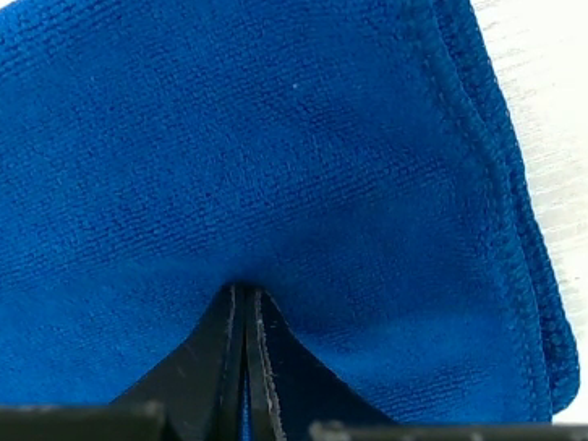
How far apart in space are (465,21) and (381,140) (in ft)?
0.080

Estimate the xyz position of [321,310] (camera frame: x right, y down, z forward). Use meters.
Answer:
(0.006, 0.020, 0.141)

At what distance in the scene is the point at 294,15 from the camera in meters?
0.105

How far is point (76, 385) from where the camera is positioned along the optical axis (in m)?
0.161

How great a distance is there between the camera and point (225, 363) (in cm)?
9.6

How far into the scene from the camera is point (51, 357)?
6.15 inches

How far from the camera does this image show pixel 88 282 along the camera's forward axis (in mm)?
140

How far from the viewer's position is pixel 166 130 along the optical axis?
119 mm

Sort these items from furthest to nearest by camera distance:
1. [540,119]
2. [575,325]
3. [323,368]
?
1. [575,325]
2. [540,119]
3. [323,368]

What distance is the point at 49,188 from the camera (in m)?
0.127

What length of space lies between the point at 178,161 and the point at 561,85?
0.072 metres

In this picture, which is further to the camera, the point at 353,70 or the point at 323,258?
the point at 323,258

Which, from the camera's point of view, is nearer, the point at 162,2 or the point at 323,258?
the point at 162,2

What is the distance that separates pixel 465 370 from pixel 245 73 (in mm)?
85

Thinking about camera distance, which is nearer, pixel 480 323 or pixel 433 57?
pixel 433 57

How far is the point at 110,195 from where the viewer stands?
127 millimetres

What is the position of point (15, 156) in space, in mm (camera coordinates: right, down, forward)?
(-55, -13, 123)

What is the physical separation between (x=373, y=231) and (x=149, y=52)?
0.181 ft

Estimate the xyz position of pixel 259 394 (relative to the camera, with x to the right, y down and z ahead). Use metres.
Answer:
(-0.005, 0.023, 0.085)

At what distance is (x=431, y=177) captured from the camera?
12.1 cm

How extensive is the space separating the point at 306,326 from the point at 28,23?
3.32 inches

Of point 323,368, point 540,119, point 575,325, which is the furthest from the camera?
point 575,325
